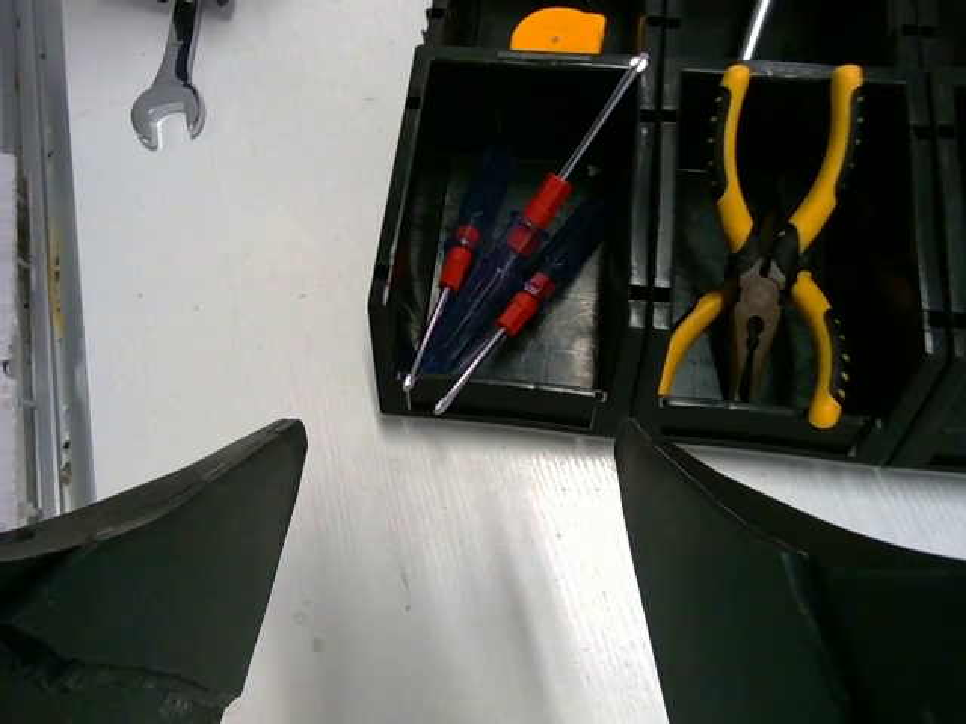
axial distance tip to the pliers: 0.134 m
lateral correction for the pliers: right by 0.142 m
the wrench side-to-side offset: left by 0.207 m
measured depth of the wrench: 0.397 m
